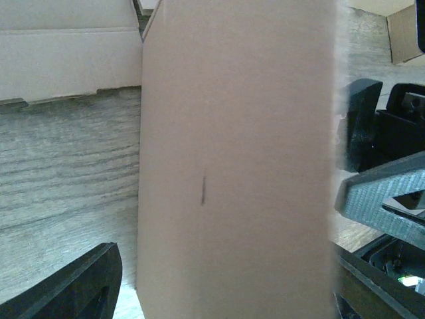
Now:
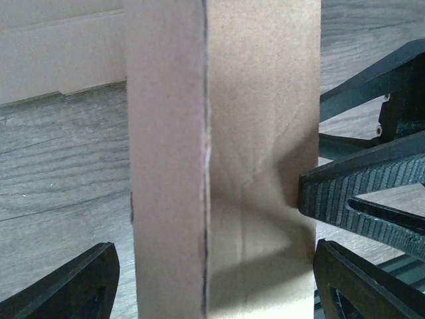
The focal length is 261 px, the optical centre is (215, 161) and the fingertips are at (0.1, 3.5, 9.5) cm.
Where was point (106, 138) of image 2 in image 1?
[66, 152]
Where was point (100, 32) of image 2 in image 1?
[70, 46]
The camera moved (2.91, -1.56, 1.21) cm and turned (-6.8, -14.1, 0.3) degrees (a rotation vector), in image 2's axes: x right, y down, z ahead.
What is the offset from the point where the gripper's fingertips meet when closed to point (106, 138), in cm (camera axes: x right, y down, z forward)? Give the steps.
Match in image 1: (66, 152)
Lens distortion: small
Corrected for the turn = (66, 152) rotated by (6.8, 14.1, -0.3) degrees = (141, 124)
Parallax in x = 141 - 106 = 35 px
Pixels from centre = 141 - 215 = -74 px
Depth = (focal length * move right - pixels from centre * move ahead) / parallax = (261 * 2.91 - (-74) * 1.21) / 35 = (759.51 - (-89.54)) / 35 = 849.05 / 35 = 24.3 cm
Right of the camera = (x - centre x) * depth / focal length = (106 - 215) * 24.3 / 261 = -10.1 cm
Down from the camera = (y - centre y) * depth / focal length = (138 - 161) * 24.3 / 261 = -2.1 cm
From the fingertips = (right, down, depth) - fingertips = (-10.1, -2.1, 24.3) - (0.1, 3.5, 9.5) = (-10.2, -5.6, 14.8) cm
Is that point where the fingertips would close? no
